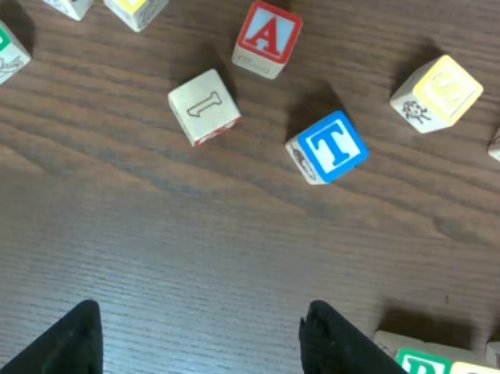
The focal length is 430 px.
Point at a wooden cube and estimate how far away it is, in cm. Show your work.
Location: (203, 103)
Opposite edges: (189, 81), (218, 134)
Size in pixels = √((218 − 189)² + (134 − 81)²) = 60 px
Physical size ≈ 3.3 cm
Distance from the camera = focal length × physical size / size in pixels = 430 × 3.3 / 60 = 23.6 cm
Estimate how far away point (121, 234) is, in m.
0.258
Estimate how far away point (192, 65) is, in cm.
26.2
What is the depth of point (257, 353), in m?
0.256
